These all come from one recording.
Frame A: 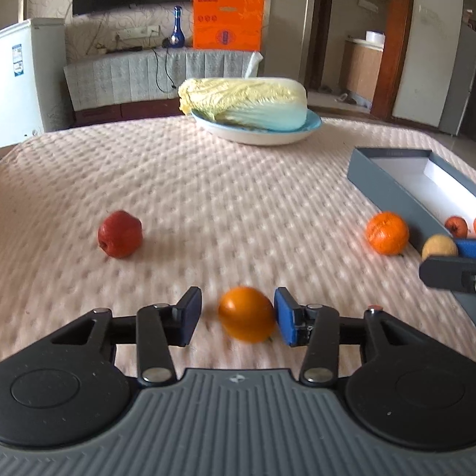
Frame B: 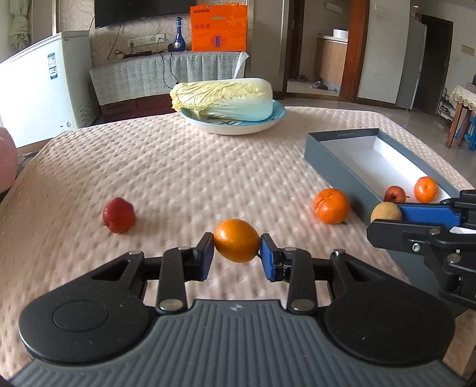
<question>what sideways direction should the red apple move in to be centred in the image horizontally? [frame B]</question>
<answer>left</answer>
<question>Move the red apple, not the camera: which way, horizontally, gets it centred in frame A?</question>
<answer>right</answer>
